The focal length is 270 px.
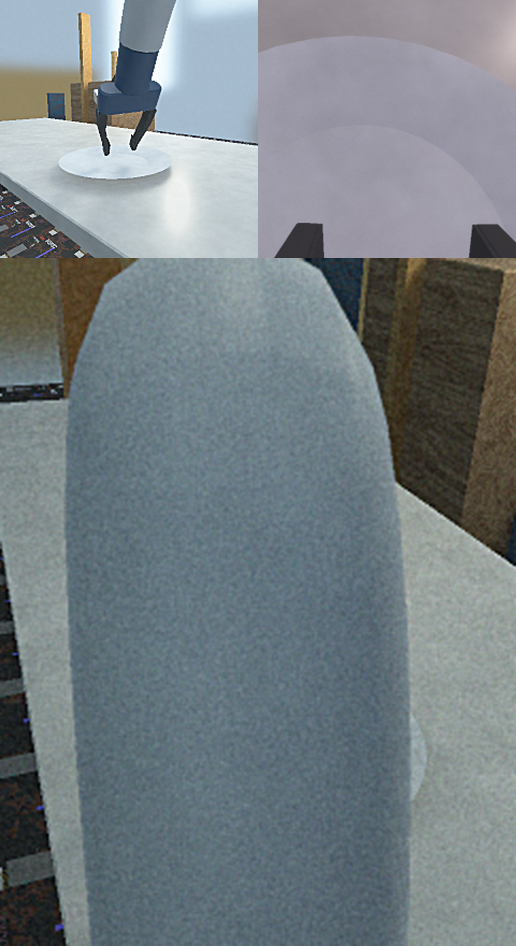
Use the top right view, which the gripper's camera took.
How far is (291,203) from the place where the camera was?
0.127 metres

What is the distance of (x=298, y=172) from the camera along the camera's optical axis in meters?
0.133

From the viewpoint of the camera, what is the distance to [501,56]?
0.622 ft

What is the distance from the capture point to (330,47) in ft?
0.506

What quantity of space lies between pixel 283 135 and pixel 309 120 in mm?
16

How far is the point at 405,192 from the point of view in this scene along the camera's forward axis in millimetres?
137

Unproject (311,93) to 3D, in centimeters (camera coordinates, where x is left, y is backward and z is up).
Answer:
(4.2, -14.6, 2.0)

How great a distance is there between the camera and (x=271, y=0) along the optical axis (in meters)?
0.183

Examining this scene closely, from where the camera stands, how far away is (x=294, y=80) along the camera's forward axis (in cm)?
14.5

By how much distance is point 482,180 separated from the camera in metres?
0.145

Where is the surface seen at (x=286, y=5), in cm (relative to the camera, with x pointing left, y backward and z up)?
(7.0, -18.3, 8.5)

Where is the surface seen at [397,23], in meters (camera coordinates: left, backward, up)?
(-0.007, -0.190, 0.074)

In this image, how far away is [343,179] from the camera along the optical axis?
135mm
